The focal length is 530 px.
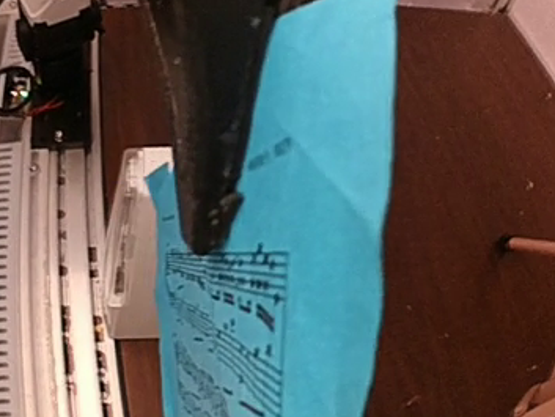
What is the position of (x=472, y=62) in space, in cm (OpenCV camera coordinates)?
(30.4, -22.7, 77.3)

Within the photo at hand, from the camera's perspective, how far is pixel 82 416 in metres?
0.415

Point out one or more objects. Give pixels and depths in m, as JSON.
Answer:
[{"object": "page", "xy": [329, 307], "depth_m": 0.068}]

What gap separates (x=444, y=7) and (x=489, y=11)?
0.098 meters

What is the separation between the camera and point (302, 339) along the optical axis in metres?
0.073

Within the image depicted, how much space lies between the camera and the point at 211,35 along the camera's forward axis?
0.082m

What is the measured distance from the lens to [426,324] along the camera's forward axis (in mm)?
523

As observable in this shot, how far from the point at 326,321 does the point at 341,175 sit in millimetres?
19

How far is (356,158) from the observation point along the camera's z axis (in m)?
0.064

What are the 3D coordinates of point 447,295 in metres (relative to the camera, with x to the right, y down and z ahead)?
(0.181, 0.092, 0.546)

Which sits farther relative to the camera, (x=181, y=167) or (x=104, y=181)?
(x=104, y=181)

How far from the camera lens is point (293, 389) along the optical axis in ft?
0.246

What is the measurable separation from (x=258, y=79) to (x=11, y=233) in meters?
0.482

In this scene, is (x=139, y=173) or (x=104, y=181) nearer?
(x=139, y=173)

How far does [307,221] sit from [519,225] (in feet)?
2.026

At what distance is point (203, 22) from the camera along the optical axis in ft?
0.265

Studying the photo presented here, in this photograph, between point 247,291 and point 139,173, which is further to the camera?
point 139,173

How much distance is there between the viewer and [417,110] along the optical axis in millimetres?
687
